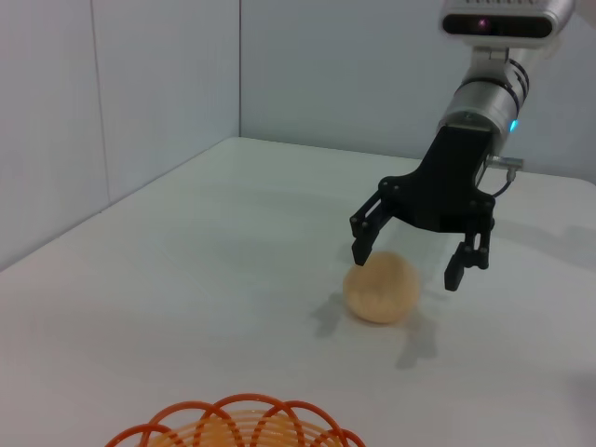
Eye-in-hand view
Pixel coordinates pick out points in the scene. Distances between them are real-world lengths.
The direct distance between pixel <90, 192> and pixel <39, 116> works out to 4.3 inches.
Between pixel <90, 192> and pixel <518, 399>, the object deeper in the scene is pixel <90, 192>.
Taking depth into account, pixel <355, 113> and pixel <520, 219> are 12.8 inches apart.
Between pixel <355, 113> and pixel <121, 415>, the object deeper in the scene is pixel <355, 113>.
